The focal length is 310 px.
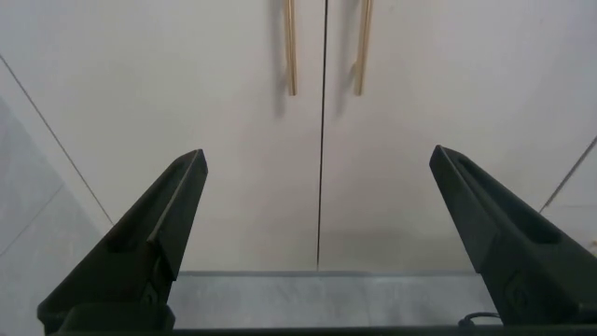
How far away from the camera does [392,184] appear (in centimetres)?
50.6

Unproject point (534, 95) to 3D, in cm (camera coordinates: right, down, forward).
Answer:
(30.8, -9.7, 39.2)

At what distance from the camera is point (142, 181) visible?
50.8 centimetres

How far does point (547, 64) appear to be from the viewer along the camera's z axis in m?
0.365

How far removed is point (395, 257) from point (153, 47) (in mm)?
602

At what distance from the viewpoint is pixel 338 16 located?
0.327 metres

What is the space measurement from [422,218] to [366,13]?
401mm

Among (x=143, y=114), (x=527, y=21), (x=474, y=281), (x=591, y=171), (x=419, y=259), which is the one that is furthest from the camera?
(x=474, y=281)

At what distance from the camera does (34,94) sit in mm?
398

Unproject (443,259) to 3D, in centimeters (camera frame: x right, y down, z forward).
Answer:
(32.8, 20.1, 67.8)

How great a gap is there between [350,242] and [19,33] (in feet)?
1.950

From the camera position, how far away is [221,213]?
0.563 meters

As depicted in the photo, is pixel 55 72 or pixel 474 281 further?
pixel 474 281

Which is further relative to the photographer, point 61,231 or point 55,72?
point 61,231

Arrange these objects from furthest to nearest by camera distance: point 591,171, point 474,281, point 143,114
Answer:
point 474,281 → point 591,171 → point 143,114

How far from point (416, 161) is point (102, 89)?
1.489 ft

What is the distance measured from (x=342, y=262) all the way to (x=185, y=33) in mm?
552

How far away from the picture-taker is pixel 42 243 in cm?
48.2

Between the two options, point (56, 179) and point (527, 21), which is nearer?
point (527, 21)

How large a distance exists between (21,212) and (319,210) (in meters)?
0.464

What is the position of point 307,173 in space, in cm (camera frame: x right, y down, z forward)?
(1.6, 0.4, 49.0)

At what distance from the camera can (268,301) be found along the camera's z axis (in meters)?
0.805

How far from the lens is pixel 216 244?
0.635 m
